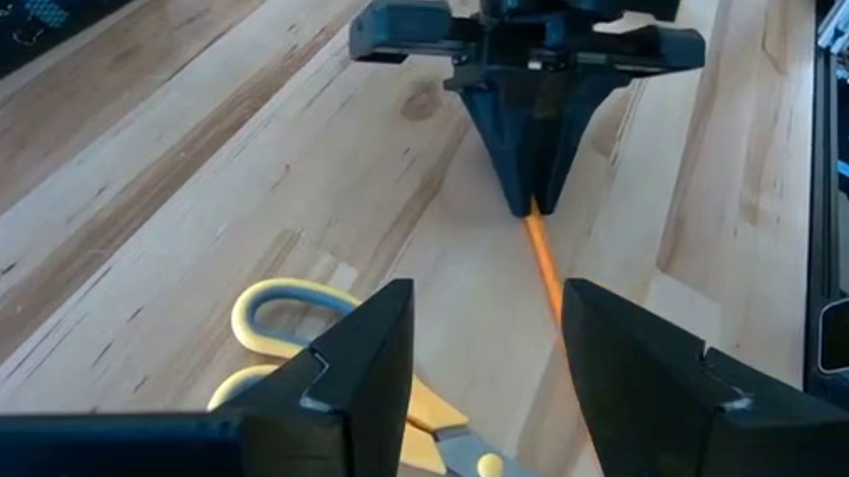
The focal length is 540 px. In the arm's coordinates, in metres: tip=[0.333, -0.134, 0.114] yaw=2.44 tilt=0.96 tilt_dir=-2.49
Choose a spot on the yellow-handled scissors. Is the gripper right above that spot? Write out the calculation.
Yellow-handled scissors: at (442, 449)
Where the gripper would land: (373, 440)
Error right in the image ~ 0.026 m
Error up in the image ~ -0.004 m
Image right, in the arm's axes = (cos(yaw), sin(yaw)) = (cos(2.44), sin(2.44)) = (-0.764, 0.645)
Image up, in the arm's axes = (-sin(yaw), cos(yaw)) = (-0.645, -0.764)
Move = error right * image right + error up * image up = 0.026 * (-0.764, 0.645) + (-0.004) * (-0.645, -0.764) = (-0.017, 0.020) m
Goal = tip + move = (0.333, -0.134) + (-0.017, 0.020) = (0.316, -0.114) m
Length of the move = sqrt((-0.017)**2 + 0.020**2) = 0.026 m
Lined up (within 0.02 m)? 0.026 >= 0.02, so no
